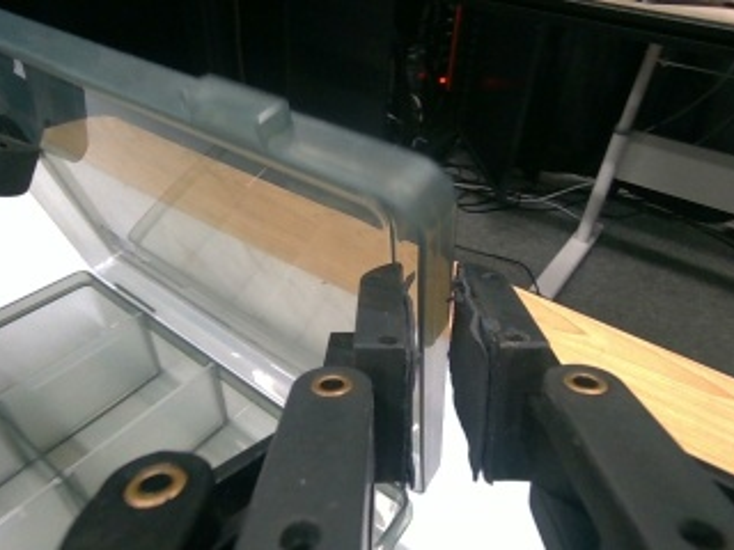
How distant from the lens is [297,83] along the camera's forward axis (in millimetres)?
1431

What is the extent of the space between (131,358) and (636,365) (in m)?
0.286

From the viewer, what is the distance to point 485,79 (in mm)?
1642

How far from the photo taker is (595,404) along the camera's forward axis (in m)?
0.061

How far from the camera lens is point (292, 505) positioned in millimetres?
48

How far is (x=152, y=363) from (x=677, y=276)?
1.632m

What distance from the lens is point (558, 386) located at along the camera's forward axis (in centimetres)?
6.6

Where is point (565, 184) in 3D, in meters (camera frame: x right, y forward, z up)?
(0.761, 1.878, 0.347)

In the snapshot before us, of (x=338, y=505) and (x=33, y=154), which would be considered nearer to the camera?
(x=338, y=505)

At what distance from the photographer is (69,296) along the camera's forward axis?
0.816 feet

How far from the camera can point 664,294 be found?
4.625 ft

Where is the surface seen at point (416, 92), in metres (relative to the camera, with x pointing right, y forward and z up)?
(0.171, 1.710, 0.628)

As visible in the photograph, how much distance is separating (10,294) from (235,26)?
1.230 metres

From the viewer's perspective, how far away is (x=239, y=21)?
4.326 feet

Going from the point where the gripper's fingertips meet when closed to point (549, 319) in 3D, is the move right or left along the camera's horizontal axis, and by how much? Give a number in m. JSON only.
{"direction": "right", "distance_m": 0.111}

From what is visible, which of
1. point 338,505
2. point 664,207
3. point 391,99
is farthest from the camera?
point 664,207

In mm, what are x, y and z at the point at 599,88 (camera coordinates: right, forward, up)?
(780, 1631, 626)

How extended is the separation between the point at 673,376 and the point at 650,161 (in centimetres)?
129.4

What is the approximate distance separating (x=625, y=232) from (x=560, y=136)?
42.9 cm

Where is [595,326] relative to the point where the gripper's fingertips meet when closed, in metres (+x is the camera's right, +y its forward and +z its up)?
(0.141, 0.217, -0.026)

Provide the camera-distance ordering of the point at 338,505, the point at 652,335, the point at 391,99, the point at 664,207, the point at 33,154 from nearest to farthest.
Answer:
the point at 338,505 < the point at 33,154 < the point at 652,335 < the point at 391,99 < the point at 664,207

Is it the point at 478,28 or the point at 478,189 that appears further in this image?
the point at 478,189

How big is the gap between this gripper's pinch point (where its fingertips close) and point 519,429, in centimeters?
4.0

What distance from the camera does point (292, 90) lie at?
1.444 meters

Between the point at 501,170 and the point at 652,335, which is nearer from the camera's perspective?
the point at 652,335

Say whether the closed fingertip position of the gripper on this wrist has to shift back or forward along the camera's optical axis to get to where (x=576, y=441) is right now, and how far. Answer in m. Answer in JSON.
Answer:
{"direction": "back", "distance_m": 0.055}

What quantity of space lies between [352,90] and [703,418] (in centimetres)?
134.3
